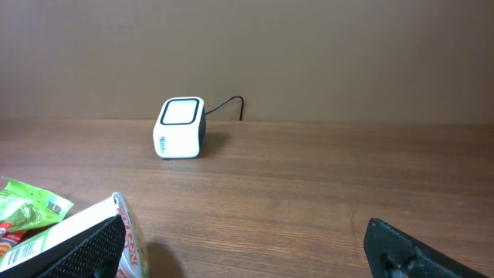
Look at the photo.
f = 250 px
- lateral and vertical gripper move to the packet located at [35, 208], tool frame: left: 28 cm / down: 15 cm
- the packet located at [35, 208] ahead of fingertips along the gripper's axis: 19 cm
